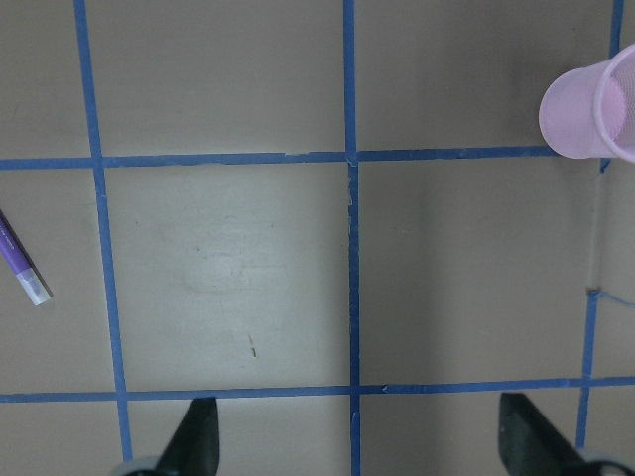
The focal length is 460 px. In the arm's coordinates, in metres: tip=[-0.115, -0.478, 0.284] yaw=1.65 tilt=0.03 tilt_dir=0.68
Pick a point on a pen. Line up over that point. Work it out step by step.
Pen: at (18, 263)
Going straight down, the gripper lands at: (329, 256)
Gap right in the picture ~ -0.299 m
Gap up in the picture ~ 0.002 m
Picture right, in the arm's axes = (cos(yaw), sin(yaw)) = (cos(1.65), sin(1.65)) = (-0.079, 0.997)
Picture up, in the arm's axes = (-sin(yaw), cos(yaw)) = (-0.997, -0.079)
Move = gap right * picture right + gap up * picture up = -0.299 * (-0.079, 0.997) + 0.002 * (-0.997, -0.079) = (0.022, -0.298) m
Target = tip + move = (-0.115, -0.478) + (0.022, -0.298) = (-0.093, -0.776) m
Length of the move = sqrt(0.022**2 + (-0.298)**2) = 0.299 m
Lined up before the move (within 0.02 m)? 0.299 >= 0.02, so no
